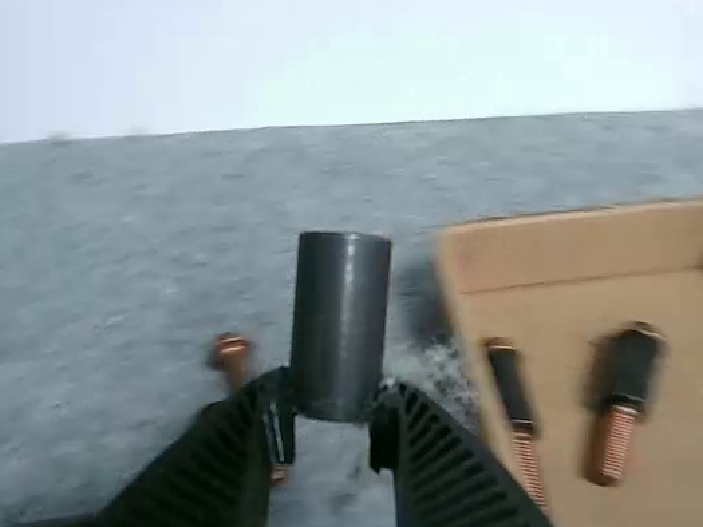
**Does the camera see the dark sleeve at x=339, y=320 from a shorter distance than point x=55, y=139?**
Yes.

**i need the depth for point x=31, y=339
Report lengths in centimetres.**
29.3cm, roughly.

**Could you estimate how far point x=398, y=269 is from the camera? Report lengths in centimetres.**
Looks like 31.4cm.

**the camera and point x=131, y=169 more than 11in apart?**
Yes.

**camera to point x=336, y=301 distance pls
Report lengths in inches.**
About 4.7in from the camera.

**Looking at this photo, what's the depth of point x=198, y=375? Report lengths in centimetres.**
Point x=198, y=375 sits about 26.7cm away.

